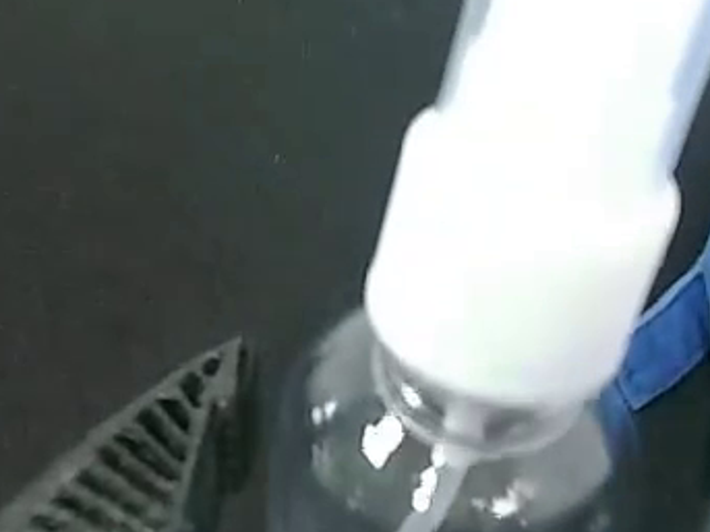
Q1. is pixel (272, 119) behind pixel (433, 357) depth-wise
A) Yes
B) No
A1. A

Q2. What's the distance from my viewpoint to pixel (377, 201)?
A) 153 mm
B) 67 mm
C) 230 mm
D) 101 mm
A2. C

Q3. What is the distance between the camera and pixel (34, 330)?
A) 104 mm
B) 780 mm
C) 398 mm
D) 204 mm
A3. D

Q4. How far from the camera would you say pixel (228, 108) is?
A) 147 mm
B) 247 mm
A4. B

